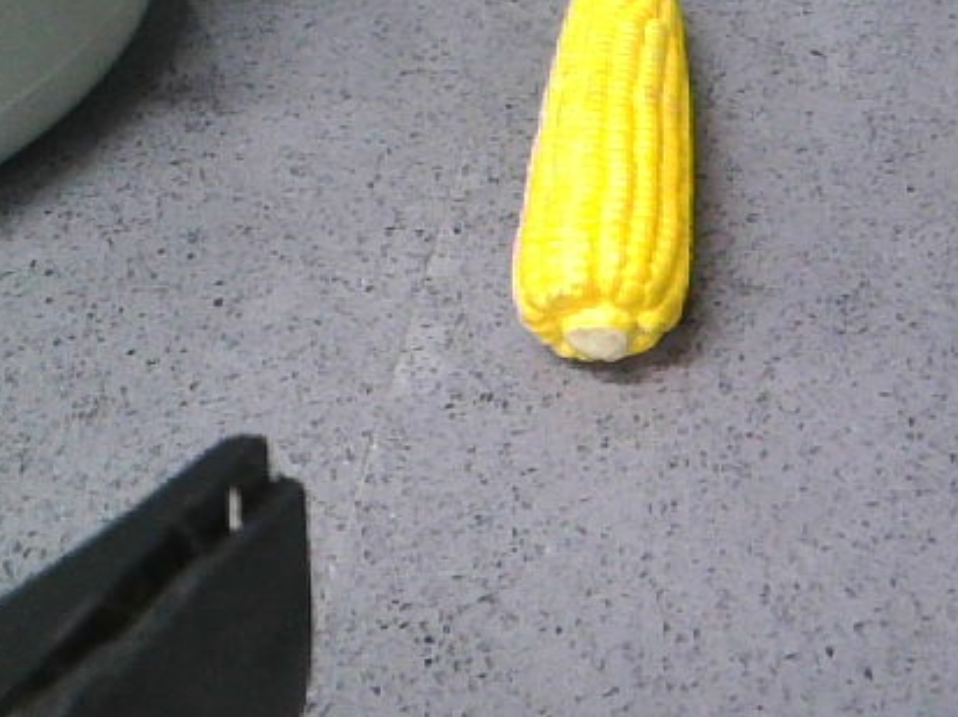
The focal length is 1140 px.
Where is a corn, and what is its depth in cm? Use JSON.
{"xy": [601, 251], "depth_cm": 31.3}
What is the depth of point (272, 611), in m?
0.11
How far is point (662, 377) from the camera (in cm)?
33.6
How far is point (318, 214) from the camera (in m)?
0.38
